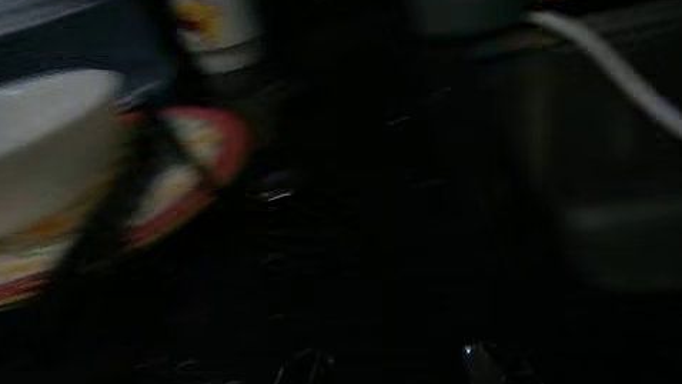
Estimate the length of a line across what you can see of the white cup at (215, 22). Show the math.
Actual span ≈ 7.5 cm
Opposite edges: (180, 34), (256, 9)
Span in pixels = √((256 − 180)² + (34 − 9)²) = 80 px
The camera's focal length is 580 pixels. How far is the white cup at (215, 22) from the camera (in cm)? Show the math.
Distance = focal length × actual span / span in pixels = 580 × 7.5 / 80 = 54.4 cm
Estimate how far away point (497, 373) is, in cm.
9.5
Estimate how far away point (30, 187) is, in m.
0.281
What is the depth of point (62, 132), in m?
0.282
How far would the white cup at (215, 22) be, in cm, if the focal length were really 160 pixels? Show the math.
Distance = focal length × actual span / span in pixels = 160 × 7.5 / 80 = 15.0 cm
